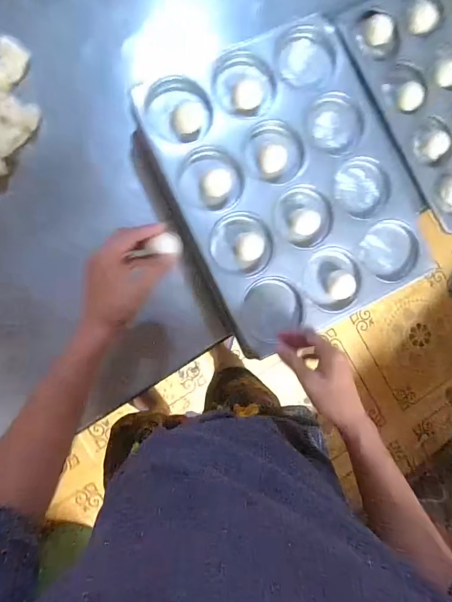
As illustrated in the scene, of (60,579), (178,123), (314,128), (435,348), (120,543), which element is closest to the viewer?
(60,579)

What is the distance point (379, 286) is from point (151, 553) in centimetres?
51.9

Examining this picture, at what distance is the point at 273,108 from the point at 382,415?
1463mm

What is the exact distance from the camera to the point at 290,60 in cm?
57.0

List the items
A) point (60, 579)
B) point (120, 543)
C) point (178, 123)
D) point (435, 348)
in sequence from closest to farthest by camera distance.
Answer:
point (60, 579), point (120, 543), point (178, 123), point (435, 348)

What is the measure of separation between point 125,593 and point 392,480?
0.333m

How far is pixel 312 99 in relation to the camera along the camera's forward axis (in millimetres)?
576

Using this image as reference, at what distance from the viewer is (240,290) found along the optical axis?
538 mm

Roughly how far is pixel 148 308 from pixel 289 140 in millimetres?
379

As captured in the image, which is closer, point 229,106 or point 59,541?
point 59,541

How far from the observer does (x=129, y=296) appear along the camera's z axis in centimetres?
41.3

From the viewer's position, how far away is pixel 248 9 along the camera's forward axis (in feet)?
2.153

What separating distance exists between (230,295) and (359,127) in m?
0.369

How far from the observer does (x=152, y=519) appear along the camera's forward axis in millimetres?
430

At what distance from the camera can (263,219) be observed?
0.556 meters

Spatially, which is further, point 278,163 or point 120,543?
point 278,163

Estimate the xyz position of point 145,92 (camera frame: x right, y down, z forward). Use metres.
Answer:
(-0.125, -0.320, 0.517)

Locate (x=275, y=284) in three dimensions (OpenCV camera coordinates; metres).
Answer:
(0.078, -0.027, 0.552)

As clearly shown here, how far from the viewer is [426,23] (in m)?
0.701

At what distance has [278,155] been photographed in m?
0.562

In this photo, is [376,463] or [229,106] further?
[229,106]

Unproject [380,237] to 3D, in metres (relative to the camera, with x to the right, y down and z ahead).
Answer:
(0.265, -0.111, 0.594)

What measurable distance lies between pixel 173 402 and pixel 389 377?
0.988 meters
